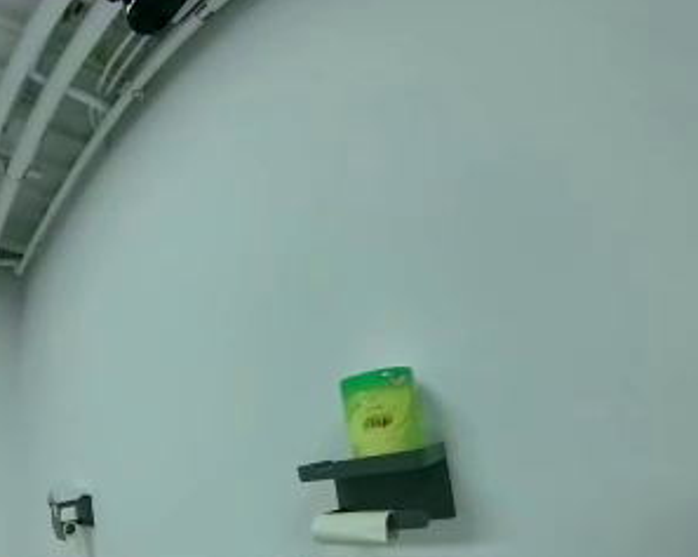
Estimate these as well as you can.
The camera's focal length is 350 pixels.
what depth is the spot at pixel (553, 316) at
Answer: 16.0in
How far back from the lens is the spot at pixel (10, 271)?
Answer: 76.9in
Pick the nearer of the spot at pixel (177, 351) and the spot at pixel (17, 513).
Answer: the spot at pixel (177, 351)
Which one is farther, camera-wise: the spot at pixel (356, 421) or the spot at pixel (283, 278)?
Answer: the spot at pixel (283, 278)
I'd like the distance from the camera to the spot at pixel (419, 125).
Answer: 23.8in
